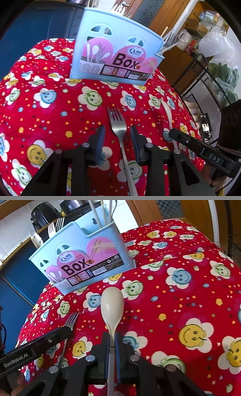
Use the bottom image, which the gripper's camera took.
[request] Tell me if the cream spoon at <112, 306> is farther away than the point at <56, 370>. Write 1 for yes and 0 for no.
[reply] 1
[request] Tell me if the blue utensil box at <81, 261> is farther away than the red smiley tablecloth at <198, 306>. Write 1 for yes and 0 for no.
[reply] 1
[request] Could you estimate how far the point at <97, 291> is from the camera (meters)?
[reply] approximately 0.214 meters
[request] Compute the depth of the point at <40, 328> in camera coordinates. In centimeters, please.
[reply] approximately 23.7 centimeters
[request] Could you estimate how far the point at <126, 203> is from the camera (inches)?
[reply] approximately 39.7 inches
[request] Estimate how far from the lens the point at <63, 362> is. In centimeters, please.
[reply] approximately 14.7 centimeters
